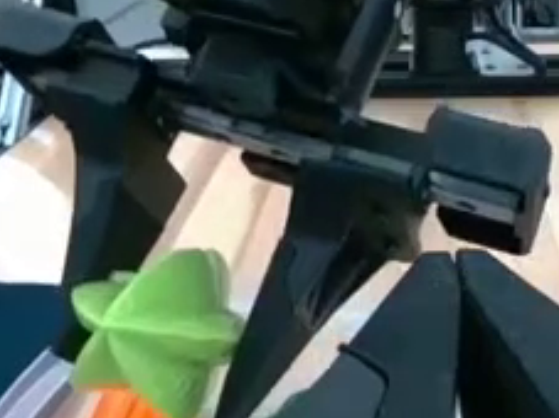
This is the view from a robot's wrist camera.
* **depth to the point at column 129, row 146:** 10.0 in
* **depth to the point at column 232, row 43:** 9.3 in
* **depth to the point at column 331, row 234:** 9.1 in
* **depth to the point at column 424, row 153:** 8.9 in
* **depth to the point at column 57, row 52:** 10.0 in
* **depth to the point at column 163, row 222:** 11.0 in
